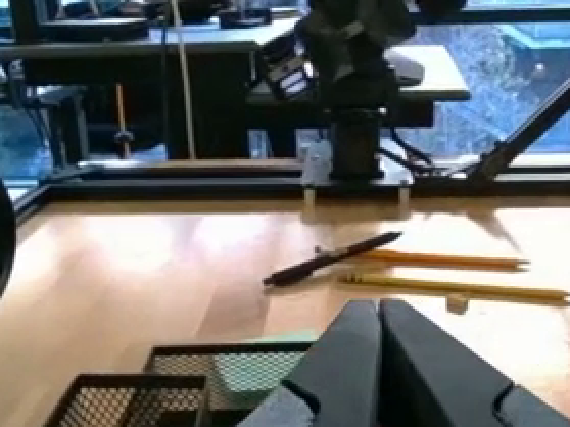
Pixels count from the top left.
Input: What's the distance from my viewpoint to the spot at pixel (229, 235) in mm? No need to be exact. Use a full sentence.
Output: Relative to the camera, the spot at pixel (229, 235) sits at a depth of 683 mm.
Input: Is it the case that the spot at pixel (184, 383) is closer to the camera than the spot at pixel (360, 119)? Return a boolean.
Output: True
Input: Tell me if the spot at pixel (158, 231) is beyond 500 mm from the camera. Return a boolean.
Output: True
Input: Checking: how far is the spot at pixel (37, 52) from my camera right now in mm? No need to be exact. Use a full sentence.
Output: Along the camera's viewing axis, the spot at pixel (37, 52) is 1178 mm out.
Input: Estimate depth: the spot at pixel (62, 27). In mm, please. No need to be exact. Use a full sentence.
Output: The depth of the spot at pixel (62, 27) is 1204 mm.
